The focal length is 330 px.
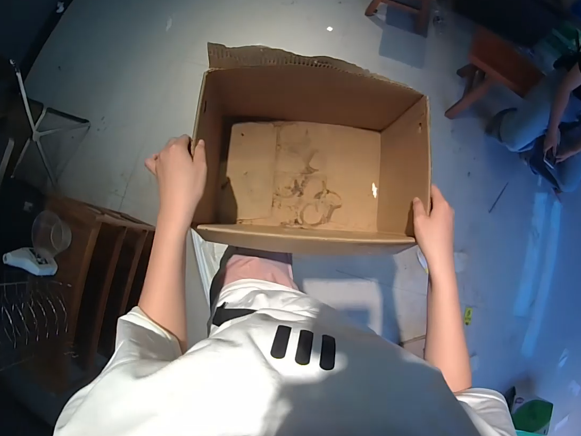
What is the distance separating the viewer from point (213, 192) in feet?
2.131

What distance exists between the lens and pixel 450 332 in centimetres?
39.8

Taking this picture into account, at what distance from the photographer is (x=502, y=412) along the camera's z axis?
1.010ft

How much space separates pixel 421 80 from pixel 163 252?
1778mm

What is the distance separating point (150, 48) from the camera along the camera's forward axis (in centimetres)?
160.4

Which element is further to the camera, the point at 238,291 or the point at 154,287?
the point at 238,291

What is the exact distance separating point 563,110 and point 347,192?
4.379 ft

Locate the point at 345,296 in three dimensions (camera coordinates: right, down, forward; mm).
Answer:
(264, 381, 1537)

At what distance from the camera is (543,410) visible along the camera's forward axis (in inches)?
52.50

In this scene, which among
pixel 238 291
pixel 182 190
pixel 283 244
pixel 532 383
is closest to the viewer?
pixel 182 190

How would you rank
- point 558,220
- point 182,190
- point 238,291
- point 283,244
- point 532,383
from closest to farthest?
1. point 182,190
2. point 283,244
3. point 238,291
4. point 532,383
5. point 558,220

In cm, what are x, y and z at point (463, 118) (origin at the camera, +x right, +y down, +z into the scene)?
(98.9, -56.2, 161.9)

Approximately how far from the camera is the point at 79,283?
0.845m

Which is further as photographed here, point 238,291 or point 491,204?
point 491,204

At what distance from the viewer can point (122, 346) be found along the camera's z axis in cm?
26.8

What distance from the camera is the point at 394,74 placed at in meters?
1.655

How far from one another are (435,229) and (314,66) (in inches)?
11.59

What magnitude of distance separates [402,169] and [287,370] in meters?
0.441

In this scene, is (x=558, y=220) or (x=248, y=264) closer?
(x=248, y=264)

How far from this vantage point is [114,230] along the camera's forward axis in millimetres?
963

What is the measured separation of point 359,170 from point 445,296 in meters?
0.351

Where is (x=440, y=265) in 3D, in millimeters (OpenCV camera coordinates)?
(205, 68, 415)

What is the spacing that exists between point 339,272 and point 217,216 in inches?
39.95
